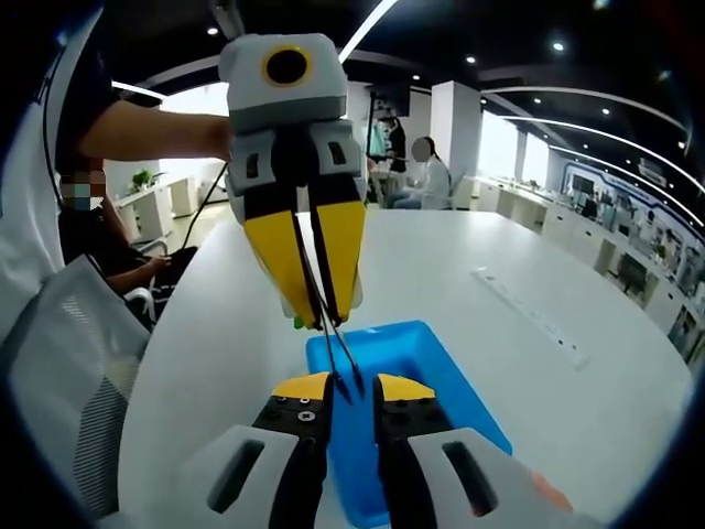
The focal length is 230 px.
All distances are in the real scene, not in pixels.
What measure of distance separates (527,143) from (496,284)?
603.5 cm

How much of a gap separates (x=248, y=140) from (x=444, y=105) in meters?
4.443

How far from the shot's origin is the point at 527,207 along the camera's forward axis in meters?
2.349

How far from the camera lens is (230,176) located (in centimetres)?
10.6

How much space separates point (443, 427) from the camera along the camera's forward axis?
6.1 cm

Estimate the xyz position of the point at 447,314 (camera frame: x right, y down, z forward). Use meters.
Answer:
(0.137, 0.065, 0.320)

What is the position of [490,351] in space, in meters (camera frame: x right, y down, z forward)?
(0.177, 0.105, 0.252)

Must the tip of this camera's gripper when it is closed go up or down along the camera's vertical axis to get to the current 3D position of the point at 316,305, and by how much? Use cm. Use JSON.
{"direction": "up", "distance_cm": 4.9}

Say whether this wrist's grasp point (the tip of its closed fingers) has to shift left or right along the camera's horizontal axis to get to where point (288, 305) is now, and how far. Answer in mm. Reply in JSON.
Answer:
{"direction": "left", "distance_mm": 29}

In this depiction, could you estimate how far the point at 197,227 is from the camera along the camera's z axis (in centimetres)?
264.7

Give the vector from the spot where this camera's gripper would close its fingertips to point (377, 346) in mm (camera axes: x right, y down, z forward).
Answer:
(19, 15, 100)

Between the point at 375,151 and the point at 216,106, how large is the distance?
3.395m

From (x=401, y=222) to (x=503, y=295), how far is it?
1.336 feet

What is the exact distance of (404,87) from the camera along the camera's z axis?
4.397 ft

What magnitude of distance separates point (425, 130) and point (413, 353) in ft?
15.156

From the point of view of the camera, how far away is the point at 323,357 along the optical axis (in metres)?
0.208

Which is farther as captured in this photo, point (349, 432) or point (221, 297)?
point (221, 297)

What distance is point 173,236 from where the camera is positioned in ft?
7.852

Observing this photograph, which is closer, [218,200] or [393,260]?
[393,260]

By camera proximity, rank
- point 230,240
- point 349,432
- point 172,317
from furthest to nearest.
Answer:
point 230,240 > point 172,317 > point 349,432

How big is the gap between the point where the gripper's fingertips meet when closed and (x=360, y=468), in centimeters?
9.9

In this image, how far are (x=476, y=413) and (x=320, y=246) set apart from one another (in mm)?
174

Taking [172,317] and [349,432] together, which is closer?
[349,432]

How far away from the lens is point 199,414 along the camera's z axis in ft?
0.515

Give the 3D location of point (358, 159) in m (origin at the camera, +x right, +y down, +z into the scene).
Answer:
(0.002, -0.060, 0.117)

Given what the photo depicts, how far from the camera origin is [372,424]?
0.175m

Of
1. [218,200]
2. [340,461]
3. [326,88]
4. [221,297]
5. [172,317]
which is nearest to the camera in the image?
[326,88]
